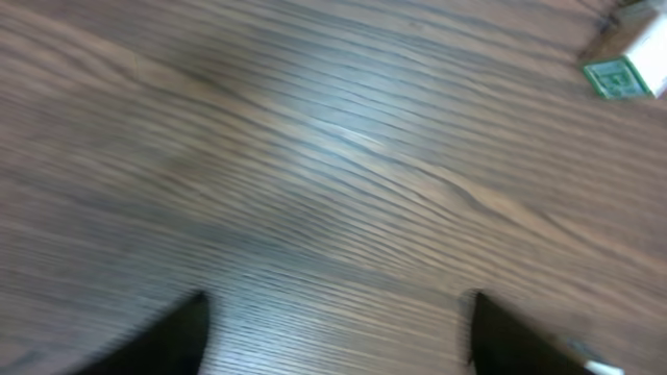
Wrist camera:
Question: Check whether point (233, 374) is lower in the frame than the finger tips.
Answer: yes

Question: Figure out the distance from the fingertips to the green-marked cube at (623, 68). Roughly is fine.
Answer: 209 mm

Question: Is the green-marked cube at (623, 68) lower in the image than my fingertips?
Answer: no

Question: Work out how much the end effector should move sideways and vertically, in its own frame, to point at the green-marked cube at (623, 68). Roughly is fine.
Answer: right by 160 mm and up by 51 mm

